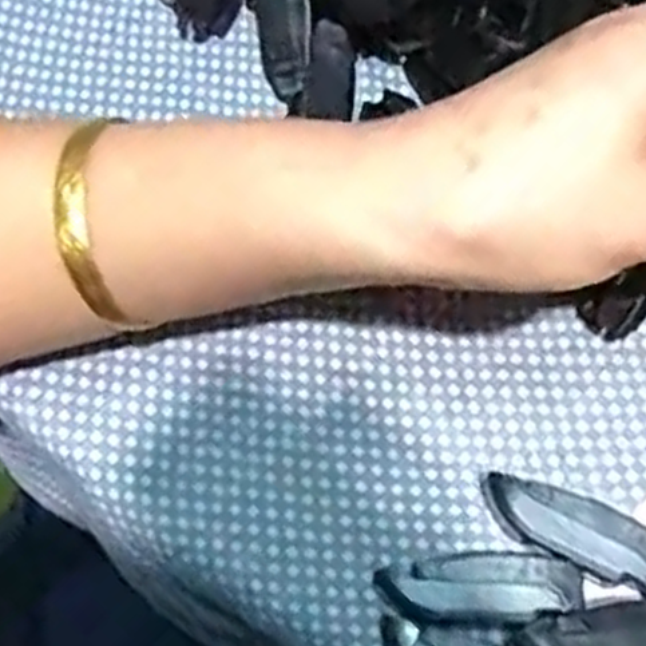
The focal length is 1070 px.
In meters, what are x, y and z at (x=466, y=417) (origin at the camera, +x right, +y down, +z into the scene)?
(0.043, 0.028, 0.320)

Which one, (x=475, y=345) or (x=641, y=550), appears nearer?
(x=641, y=550)

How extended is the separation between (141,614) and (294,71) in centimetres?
30.7

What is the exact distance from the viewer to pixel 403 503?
12.24 inches

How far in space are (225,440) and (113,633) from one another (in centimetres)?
25.7

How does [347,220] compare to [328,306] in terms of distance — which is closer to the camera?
[347,220]

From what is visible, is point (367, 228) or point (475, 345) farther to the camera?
point (475, 345)

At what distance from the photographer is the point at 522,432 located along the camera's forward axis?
0.317m

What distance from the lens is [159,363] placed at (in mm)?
325

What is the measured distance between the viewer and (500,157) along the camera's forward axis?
0.737 feet

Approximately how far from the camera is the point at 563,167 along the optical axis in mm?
225

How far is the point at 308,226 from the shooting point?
23.4 cm

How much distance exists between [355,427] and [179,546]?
0.061m

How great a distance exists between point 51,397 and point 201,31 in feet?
0.433

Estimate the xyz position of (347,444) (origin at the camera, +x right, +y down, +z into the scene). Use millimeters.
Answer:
(7, 36, 317)

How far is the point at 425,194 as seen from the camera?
0.228m

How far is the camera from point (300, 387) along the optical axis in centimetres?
32.3

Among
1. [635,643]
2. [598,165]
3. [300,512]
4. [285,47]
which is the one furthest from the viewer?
[285,47]

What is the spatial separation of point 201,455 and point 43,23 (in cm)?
16.4

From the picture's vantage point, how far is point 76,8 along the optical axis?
1.226 feet

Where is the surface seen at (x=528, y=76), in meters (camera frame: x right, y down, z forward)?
(0.045, -0.053, 0.229)

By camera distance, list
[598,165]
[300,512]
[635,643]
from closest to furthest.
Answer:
1. [598,165]
2. [635,643]
3. [300,512]
